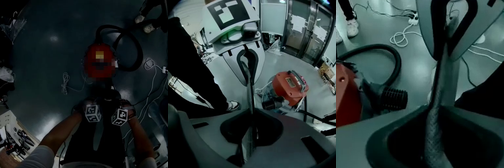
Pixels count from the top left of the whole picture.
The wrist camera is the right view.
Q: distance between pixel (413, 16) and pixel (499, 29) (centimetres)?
115.5 centimetres

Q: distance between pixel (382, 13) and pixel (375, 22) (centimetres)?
22.5 centimetres

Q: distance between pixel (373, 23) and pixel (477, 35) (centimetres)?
124.9 centimetres

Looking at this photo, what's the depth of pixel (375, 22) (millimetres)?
1044 millimetres

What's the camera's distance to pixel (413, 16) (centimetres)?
108.6 centimetres

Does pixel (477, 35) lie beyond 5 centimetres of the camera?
yes

